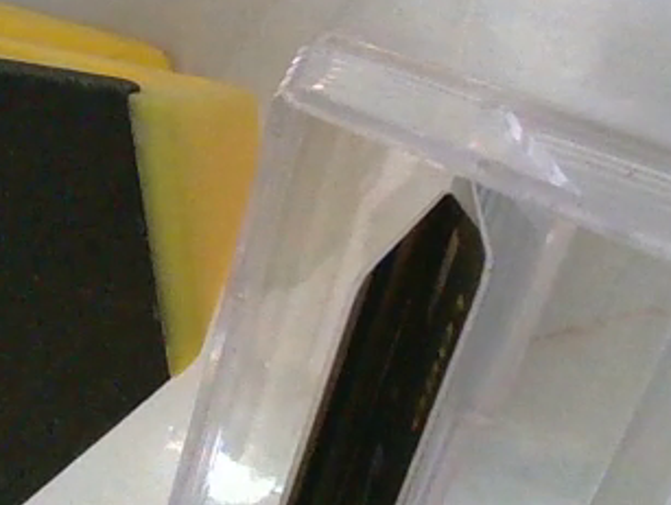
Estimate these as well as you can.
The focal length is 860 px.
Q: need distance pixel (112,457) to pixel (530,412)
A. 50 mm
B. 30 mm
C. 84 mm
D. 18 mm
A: C
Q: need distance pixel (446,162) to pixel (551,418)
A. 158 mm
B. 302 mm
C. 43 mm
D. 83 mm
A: C
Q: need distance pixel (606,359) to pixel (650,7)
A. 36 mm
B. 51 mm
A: B
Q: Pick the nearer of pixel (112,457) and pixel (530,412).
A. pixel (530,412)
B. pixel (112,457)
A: A
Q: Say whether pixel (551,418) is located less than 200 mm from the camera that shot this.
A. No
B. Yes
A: B
